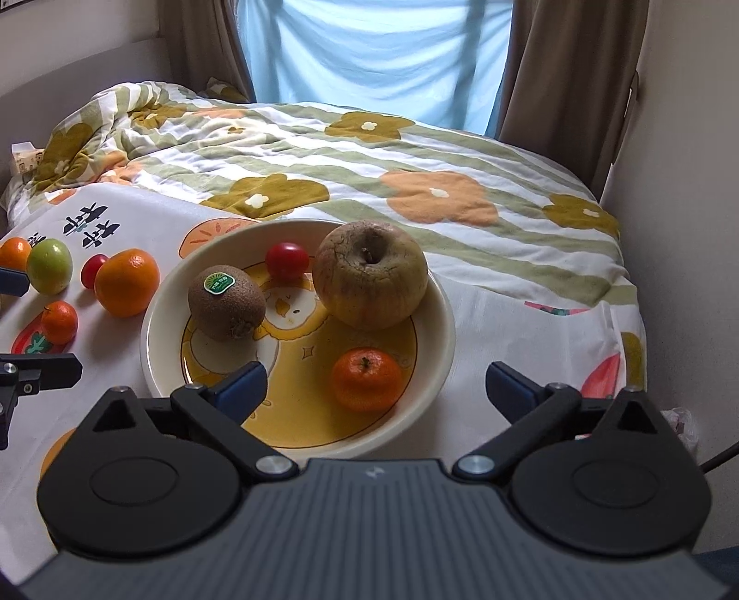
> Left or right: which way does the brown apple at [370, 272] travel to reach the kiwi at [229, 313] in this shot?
Left.
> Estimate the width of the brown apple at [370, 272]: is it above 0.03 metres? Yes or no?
Yes.
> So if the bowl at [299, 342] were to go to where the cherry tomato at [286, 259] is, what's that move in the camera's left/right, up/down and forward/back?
0.016 metres left / 0.058 metres up / 0.028 metres forward.
